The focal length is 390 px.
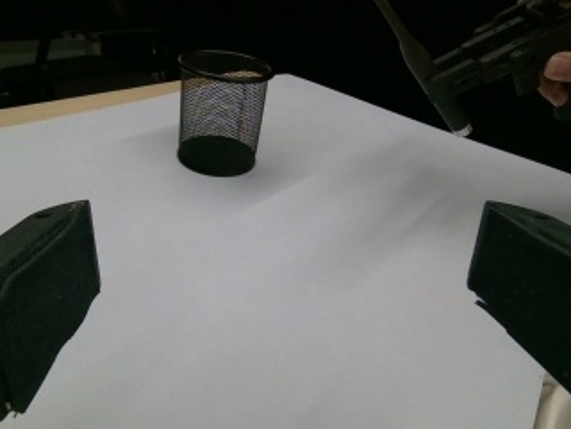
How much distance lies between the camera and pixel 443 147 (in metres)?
0.563

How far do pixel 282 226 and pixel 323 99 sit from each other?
1.249 feet

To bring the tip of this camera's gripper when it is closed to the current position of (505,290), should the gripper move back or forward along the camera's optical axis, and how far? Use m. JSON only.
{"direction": "back", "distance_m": 0.026}

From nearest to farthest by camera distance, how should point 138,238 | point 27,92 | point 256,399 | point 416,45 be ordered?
point 256,399, point 138,238, point 416,45, point 27,92

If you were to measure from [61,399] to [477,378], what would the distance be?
23.5 cm

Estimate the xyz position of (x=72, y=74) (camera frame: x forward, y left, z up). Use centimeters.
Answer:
(112.2, 64.4, 42.4)

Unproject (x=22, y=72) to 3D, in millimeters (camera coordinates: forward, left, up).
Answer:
(1085, 778, 420)

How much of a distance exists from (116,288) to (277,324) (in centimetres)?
10.6

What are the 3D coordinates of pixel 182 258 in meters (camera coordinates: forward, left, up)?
(0.278, 0.075, -0.032)

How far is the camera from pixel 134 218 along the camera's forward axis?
30.4cm

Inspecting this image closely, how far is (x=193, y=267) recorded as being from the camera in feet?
0.898

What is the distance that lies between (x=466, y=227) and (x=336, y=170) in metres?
0.145

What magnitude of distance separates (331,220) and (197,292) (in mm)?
149

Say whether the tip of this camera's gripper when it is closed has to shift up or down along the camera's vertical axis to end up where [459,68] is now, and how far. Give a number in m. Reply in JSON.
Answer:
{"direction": "up", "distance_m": 0.130}

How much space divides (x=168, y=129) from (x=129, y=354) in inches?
12.02

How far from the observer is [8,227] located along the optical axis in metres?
0.268

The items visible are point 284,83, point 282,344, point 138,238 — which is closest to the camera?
point 282,344

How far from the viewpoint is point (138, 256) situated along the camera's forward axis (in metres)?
0.272

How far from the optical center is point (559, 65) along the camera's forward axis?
309mm

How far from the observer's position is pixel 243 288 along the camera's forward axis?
26.6cm

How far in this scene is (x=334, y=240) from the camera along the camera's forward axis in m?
0.333

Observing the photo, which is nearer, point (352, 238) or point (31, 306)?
point (31, 306)

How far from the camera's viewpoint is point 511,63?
32.2 centimetres

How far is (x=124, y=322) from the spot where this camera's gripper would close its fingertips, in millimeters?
158

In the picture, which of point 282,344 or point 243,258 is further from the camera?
point 243,258

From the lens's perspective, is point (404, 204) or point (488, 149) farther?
point (488, 149)

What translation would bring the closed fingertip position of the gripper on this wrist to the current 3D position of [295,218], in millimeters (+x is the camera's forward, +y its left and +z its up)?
(233, -7, 3)
